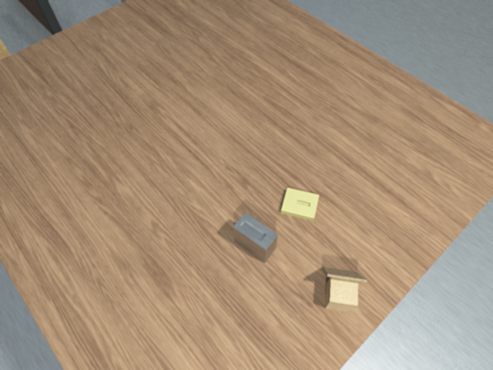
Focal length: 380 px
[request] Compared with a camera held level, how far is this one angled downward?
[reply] About 58°.
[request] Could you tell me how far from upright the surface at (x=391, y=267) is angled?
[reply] About 90°.
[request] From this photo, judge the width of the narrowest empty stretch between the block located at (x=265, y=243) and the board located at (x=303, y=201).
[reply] About 6 centimetres.
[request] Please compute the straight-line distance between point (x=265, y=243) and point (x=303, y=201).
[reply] About 14 centimetres.
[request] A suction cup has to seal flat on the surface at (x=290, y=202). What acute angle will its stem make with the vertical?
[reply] About 0°.
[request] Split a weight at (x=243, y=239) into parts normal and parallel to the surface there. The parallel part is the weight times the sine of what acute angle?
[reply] About 89°.
